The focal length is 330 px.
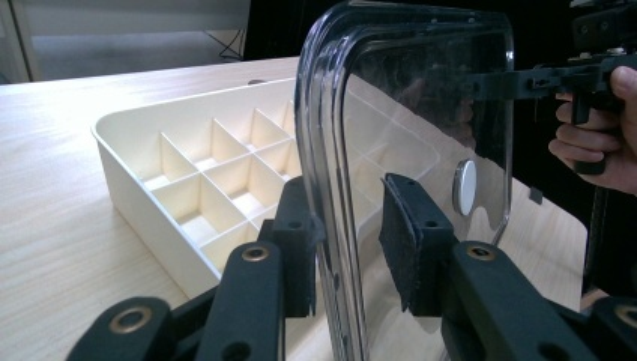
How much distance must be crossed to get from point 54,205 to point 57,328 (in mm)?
110

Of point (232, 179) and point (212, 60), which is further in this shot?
point (212, 60)

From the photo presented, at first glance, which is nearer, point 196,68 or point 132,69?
point 196,68

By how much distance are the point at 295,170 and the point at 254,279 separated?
0.306m

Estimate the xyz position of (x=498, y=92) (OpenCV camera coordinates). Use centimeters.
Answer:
(15.5, -7.7, 28.1)

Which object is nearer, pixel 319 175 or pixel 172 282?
pixel 319 175

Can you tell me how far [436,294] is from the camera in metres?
0.081

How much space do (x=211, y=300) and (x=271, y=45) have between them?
1495 millimetres

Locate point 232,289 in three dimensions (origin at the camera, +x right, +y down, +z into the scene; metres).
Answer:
(-0.016, 0.020, 0.061)

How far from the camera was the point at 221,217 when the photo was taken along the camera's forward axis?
27.9cm

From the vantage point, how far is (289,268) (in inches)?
3.13

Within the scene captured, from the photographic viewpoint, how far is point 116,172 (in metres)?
0.235

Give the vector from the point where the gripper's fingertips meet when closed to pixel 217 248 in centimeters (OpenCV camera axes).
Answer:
(-8.4, 4.2, 12.5)

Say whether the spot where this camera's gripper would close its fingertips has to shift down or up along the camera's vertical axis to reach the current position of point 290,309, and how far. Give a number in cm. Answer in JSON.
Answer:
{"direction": "down", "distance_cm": 2.4}

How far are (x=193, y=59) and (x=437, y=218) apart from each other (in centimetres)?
205.9

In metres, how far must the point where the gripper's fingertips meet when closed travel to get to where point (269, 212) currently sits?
0.166

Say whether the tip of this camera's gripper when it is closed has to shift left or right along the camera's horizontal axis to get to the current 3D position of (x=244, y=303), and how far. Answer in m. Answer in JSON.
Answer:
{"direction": "left", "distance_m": 0.023}

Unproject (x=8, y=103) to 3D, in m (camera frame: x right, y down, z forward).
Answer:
(-0.322, -0.081, 0.336)

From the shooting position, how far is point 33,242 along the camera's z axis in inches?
9.46

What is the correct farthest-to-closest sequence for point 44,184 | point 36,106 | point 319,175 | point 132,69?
1. point 132,69
2. point 36,106
3. point 44,184
4. point 319,175

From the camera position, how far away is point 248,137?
39.3 centimetres

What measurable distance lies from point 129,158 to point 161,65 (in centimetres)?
168.3

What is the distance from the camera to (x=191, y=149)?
336 millimetres

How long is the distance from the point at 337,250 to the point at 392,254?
0.019 metres

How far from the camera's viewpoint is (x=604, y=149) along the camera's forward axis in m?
0.297

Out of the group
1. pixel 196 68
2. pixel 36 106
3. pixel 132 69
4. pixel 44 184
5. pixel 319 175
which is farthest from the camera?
pixel 132 69

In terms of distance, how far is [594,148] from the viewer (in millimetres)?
298
